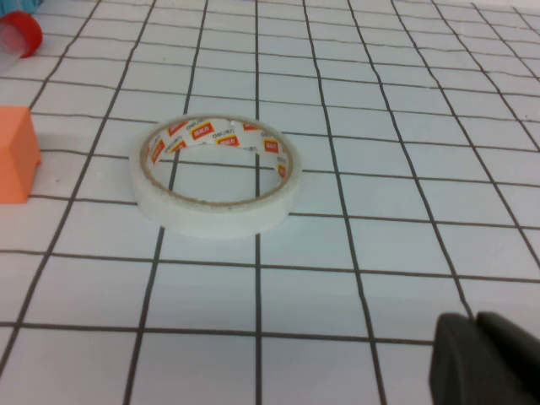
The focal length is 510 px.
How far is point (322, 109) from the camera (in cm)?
36.6
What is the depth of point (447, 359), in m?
0.102
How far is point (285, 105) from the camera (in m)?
0.364
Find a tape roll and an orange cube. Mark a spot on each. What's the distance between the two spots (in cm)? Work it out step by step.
Tape roll: pixel (188, 215), depth ≈ 24.7 cm
Orange cube: pixel (19, 149), depth ≈ 25.0 cm
Gap in the image plane ≈ 8.8 cm
Depth gap = 25.0 - 24.7 = 0.3 cm
Total distance = √(gap in the image plane² + depth gap²) = √(8.8² + 0.3²) = 8.8 cm
